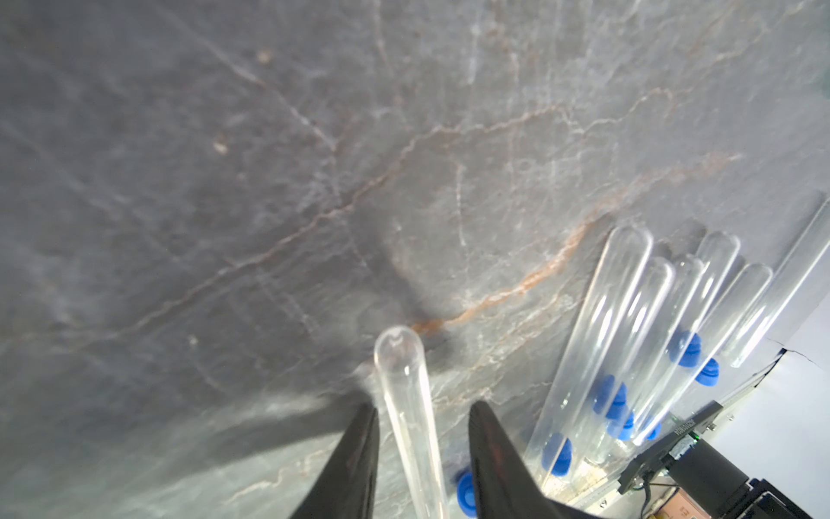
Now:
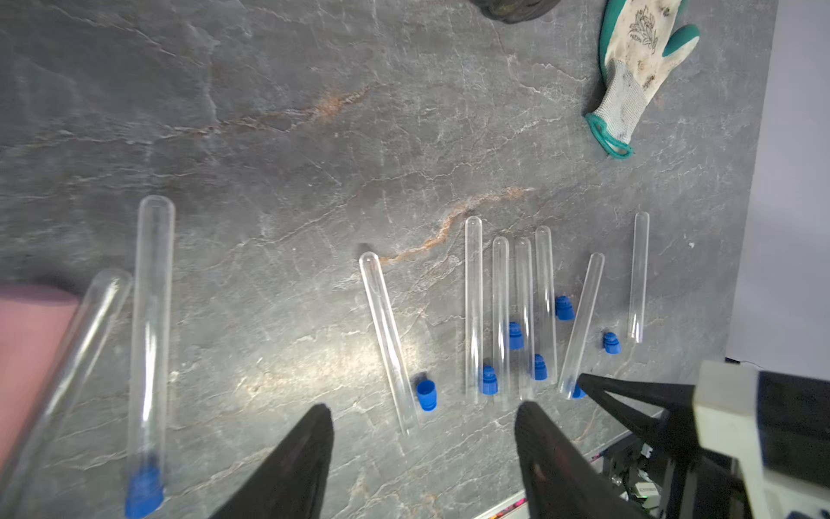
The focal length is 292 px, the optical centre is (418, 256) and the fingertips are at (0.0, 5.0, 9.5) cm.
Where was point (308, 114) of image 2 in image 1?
out of view
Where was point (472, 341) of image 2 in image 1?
[550, 413]
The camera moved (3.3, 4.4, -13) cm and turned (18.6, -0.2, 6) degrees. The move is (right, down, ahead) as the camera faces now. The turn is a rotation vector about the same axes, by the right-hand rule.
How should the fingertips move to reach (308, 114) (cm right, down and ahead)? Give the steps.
Match in image 1: out of view, so can't triangulate
Depth ~ 17.7 cm
Right of the camera ~ -6.7 cm
Down from the camera ~ -8.1 cm
Offset = (right, down, depth) - fingertips = (-6.7, -8.1, 17.7) - (0.0, 5.0, 9.5) = (-6.7, -13.1, 8.2) cm
Would closing now pinch that exact spot? no
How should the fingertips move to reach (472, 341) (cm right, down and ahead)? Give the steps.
Match in image 1: (550, 413)
Lens distortion: small
With the camera's turn undone = (550, 413) rotated by (-18.6, 0.2, -6) degrees = (614, 546)
Shift in y = 546 - 341 = 205 px
Pixels from centre = 546 - 256 = 290 px
Depth = (focal length * move down - pixels from centre * move ahead) / shift = (292 * 4.4 - 290 * (-13)) / 205 = (1284.8 - (-3770)) / 205 = 5054.8 / 205 = 24.7 cm
Right of the camera ~ 4.6 cm
Down from the camera ~ 6.8 cm
Offset = (right, down, depth) - fingertips = (4.6, 6.8, 24.7) - (0.0, 5.0, 9.5) = (4.6, 1.8, 15.2) cm
Would closing now pinch that exact spot? no
